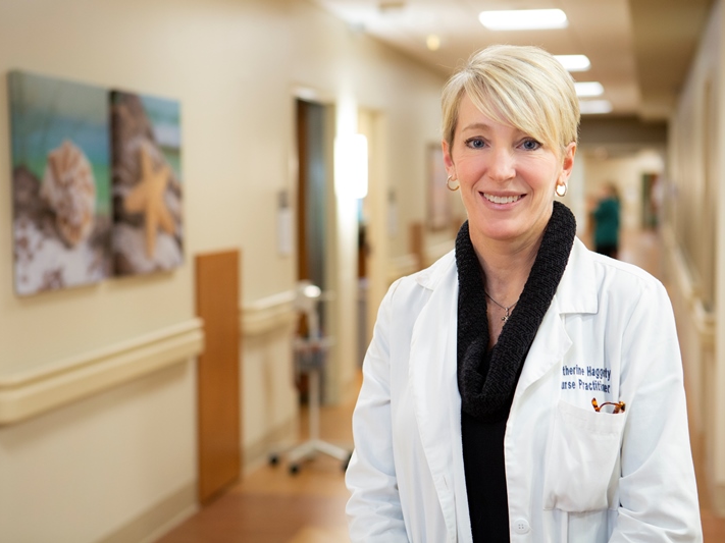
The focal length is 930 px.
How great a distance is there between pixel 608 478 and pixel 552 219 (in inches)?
18.4

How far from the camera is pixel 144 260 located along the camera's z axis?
14.2 feet

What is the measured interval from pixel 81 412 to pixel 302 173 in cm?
384

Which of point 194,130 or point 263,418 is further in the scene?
point 263,418

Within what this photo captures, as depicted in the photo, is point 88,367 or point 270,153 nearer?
point 88,367

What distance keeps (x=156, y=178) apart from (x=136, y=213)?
266 mm

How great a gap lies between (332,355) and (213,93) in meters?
2.96

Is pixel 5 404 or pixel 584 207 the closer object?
pixel 5 404

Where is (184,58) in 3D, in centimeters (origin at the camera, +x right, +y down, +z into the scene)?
(-91, -109, 473)

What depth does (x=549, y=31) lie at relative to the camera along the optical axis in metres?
7.66

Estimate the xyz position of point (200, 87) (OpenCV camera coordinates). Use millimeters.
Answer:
(-864, -983, 4930)

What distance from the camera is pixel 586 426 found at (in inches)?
60.3

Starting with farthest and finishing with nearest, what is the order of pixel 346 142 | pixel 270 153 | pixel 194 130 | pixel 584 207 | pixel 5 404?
pixel 584 207, pixel 346 142, pixel 270 153, pixel 194 130, pixel 5 404

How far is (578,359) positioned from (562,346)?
0.04 metres

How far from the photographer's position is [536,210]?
1632 mm

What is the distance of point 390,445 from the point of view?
5.81 ft

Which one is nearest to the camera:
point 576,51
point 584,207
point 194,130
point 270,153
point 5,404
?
point 5,404

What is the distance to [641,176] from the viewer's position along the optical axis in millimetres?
34850

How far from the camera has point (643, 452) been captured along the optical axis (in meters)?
1.54

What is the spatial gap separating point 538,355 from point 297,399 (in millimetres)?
5225

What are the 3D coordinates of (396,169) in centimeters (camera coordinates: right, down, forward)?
(33, -100, 910)

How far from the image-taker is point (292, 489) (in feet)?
17.5

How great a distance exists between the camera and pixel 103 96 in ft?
12.8
